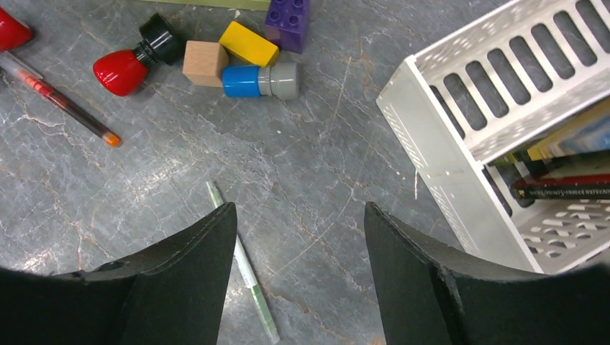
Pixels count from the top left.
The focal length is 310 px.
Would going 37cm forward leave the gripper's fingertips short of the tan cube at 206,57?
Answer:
nope
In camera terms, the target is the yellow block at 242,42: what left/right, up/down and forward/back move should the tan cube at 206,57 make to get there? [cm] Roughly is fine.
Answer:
right by 3, then up by 2, then forward by 2
